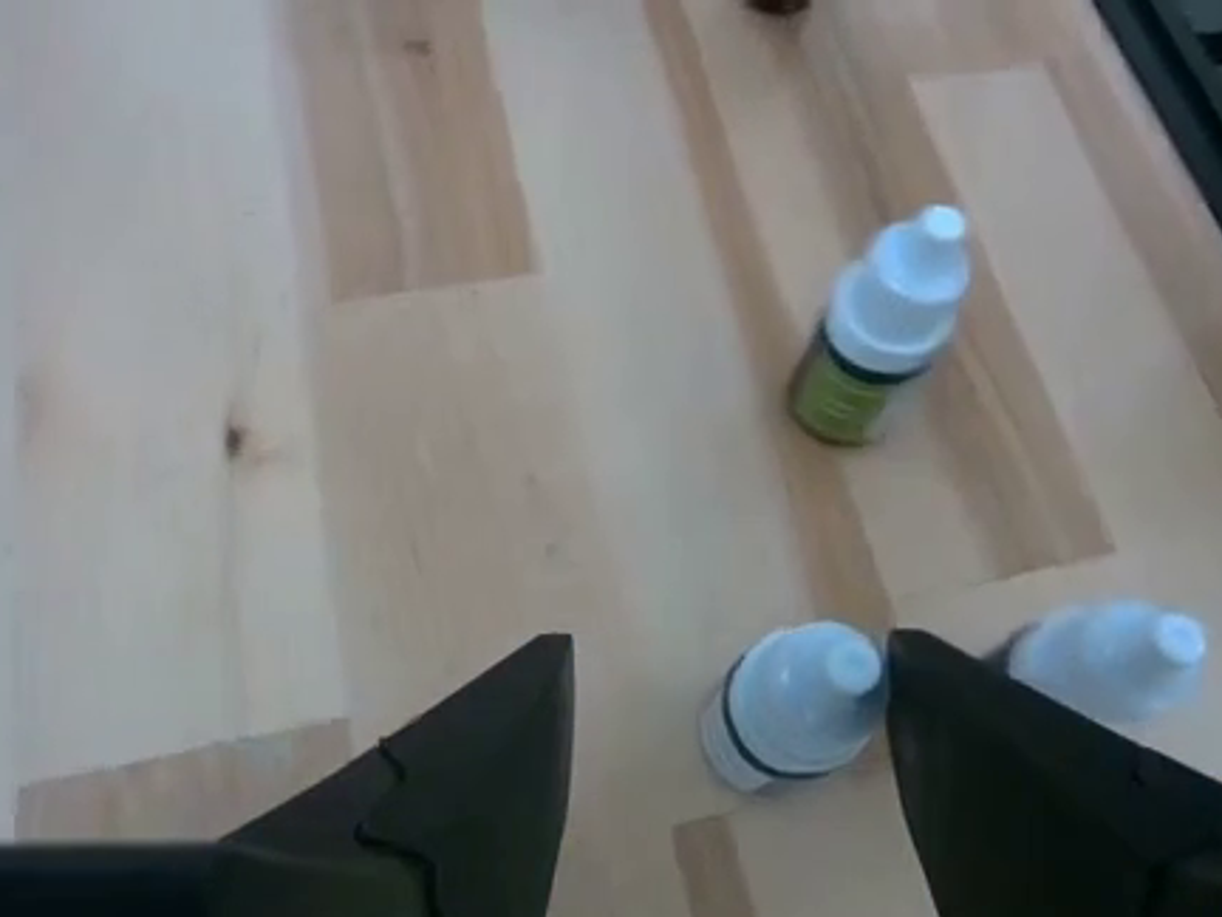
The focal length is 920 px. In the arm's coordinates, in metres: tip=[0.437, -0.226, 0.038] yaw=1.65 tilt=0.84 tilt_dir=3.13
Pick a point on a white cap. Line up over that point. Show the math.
White cap: at (787, 711)
Spot straight below the gripper: (720, 709)
Error right in the image ≈ 0.007 m
Error up in the image ≈ -0.003 m
Image right, in the arm's axes = (cos(yaw), sin(yaw)) = (cos(1.65), sin(1.65)) = (-0.079, 0.997)
Image up, in the arm's axes = (-sin(yaw), cos(yaw)) = (-0.997, -0.079)
Move = error right × image right + error up × image up = 0.007 × (-0.079, 0.997) + (-0.003) × (-0.997, -0.079) = (0.002, 0.007) m
Target = tip + move = (0.437, -0.226) + (0.002, 0.007) = (0.439, -0.219) m
Distance to move = √(0.002² + 0.007²) = 0.007 m
Lined up before moving (within 0.02 m)? 0.007 < 0.02, so yes
